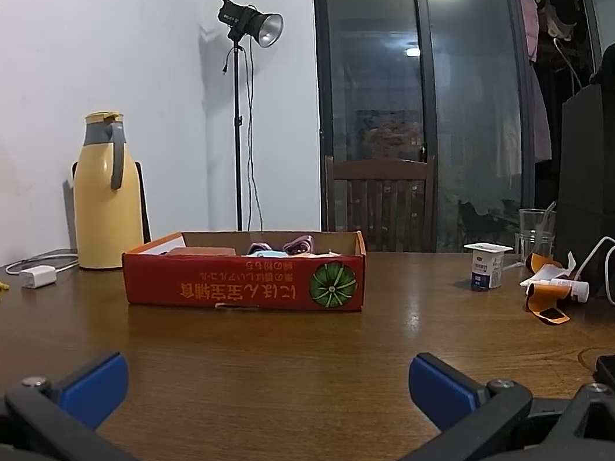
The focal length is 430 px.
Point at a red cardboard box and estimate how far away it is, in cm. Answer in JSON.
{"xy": [331, 284], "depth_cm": 53.8}
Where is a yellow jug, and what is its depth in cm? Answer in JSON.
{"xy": [108, 205], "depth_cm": 79.7}
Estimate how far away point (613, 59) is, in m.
0.420
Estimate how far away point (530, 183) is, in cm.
207.1
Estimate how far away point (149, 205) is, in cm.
168.2
